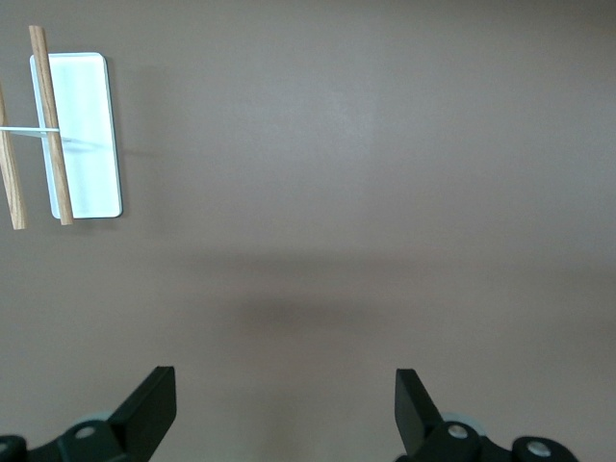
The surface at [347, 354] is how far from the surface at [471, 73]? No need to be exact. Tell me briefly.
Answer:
approx 47 cm
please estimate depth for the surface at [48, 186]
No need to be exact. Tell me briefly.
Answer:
About 57 cm.
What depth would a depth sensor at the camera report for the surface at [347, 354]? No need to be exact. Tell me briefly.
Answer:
Around 61 cm.
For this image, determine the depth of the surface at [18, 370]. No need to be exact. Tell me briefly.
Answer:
Roughly 62 cm.
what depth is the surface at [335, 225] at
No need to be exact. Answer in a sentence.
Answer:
The camera is 58 cm from the surface at [335, 225].
